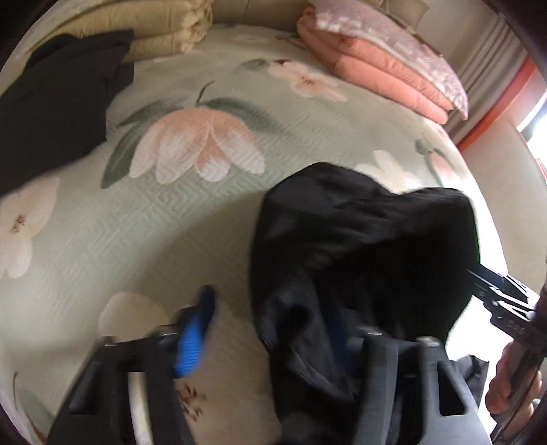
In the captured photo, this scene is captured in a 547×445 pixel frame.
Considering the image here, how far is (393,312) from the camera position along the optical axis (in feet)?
0.563

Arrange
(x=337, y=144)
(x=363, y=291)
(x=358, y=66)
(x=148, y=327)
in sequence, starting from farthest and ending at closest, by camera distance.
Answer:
(x=358, y=66), (x=337, y=144), (x=363, y=291), (x=148, y=327)

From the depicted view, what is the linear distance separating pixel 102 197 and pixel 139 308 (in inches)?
5.37

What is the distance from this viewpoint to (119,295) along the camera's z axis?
0.500 feet

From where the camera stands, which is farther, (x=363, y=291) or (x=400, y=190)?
(x=400, y=190)

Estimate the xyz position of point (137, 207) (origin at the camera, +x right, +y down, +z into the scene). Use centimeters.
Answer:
(-14.1, -2.8, 19.0)

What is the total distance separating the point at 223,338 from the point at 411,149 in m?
0.540

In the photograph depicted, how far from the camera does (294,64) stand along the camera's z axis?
1.433ft

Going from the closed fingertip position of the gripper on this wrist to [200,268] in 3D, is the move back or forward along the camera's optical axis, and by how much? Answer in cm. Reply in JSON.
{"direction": "forward", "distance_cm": 5.2}

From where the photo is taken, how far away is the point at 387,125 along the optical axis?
0.408m

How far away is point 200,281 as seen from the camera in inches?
7.00

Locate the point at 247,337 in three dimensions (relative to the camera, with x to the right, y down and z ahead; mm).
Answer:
(-20, 90, 167)

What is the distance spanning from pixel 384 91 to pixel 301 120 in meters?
0.450

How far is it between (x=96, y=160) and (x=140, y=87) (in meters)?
0.206

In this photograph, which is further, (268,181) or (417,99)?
(417,99)

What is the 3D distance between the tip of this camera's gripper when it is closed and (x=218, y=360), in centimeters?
8.8

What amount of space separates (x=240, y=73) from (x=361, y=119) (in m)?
0.278

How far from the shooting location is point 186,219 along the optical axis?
198 millimetres

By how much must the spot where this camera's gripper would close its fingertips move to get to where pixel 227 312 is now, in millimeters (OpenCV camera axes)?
(-37, 34, 42)

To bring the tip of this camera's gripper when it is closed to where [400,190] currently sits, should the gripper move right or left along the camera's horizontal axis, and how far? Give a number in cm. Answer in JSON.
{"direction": "right", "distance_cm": 22.4}

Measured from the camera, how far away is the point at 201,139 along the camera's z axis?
24.5 cm

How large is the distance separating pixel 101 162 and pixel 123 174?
0.052m

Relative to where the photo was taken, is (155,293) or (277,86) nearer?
(155,293)

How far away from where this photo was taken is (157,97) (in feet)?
0.887

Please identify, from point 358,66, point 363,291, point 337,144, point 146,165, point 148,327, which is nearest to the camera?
point 148,327

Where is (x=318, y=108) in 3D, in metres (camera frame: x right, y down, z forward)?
(0.092, -0.240, 0.345)

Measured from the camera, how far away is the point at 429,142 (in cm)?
46.7
